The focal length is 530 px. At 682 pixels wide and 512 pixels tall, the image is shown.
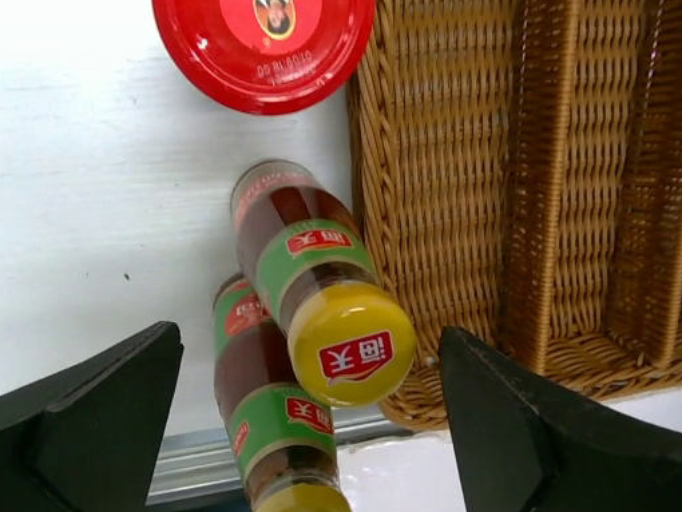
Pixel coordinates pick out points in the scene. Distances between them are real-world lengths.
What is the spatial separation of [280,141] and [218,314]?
103 millimetres

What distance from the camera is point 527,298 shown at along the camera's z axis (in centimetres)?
31.8

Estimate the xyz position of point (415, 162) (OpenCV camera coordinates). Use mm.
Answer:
(44, -55, 314)

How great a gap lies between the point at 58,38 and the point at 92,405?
0.768 ft

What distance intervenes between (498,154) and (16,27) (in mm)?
269

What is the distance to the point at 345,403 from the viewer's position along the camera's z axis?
0.145 metres

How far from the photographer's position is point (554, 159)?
0.913ft

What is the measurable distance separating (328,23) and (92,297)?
222mm

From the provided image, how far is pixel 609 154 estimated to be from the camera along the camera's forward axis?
13.47 inches

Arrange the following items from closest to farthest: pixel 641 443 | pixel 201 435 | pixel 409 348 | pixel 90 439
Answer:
pixel 641 443 < pixel 90 439 < pixel 409 348 < pixel 201 435

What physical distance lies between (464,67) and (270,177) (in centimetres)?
13.7

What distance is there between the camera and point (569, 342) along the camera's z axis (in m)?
0.368

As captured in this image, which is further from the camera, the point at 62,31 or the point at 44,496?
the point at 62,31

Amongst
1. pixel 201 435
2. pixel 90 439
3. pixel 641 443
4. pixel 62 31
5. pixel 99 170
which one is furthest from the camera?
pixel 201 435

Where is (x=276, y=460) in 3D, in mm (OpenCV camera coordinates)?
(-21, 68, 170)

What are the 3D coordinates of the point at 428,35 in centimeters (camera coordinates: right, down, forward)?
(4.8, -12.1, 29.4)

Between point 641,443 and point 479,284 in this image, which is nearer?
point 641,443

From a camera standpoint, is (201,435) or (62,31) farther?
(201,435)

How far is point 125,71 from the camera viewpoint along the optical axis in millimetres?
270

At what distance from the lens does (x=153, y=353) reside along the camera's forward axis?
12.6cm

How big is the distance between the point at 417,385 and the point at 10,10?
0.299 meters

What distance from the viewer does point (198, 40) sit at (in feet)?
0.504

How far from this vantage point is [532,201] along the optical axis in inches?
12.01
